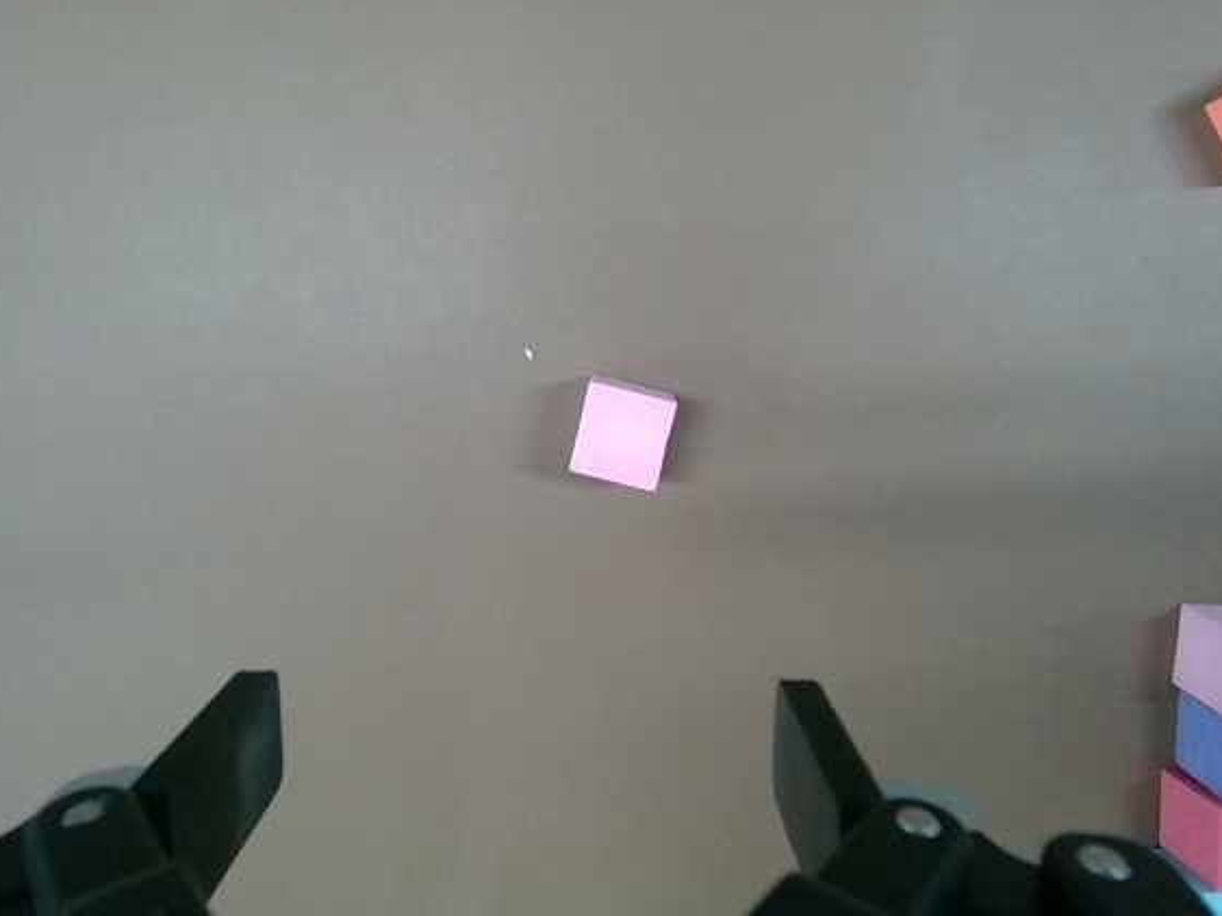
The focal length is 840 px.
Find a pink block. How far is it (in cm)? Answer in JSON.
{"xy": [626, 422], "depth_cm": 56.1}
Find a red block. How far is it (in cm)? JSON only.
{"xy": [1214, 838], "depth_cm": 58.9}
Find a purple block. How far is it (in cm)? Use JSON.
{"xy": [1218, 752], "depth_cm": 59.0}
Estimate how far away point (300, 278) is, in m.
0.615
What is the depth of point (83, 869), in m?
0.097
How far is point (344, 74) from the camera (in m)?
0.599
